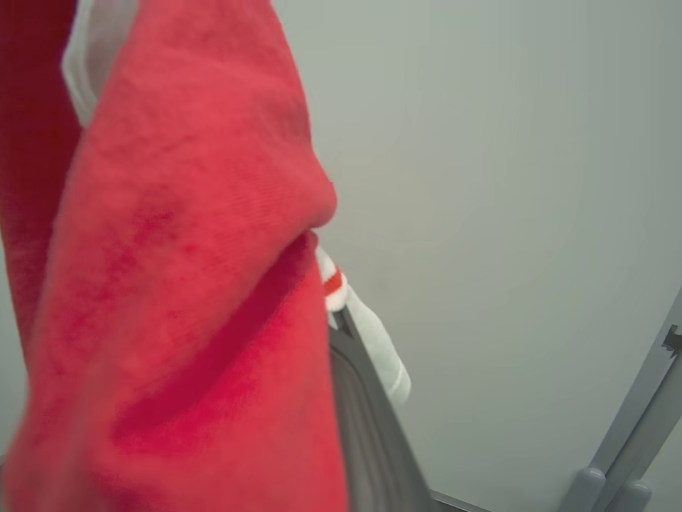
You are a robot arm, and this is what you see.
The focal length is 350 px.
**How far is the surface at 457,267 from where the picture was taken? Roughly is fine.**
The picture puts the surface at 457,267 at a depth of 57 cm.

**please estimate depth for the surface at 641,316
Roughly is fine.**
From the lens, the surface at 641,316 is about 53 cm away.

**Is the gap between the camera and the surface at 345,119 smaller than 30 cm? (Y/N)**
N.

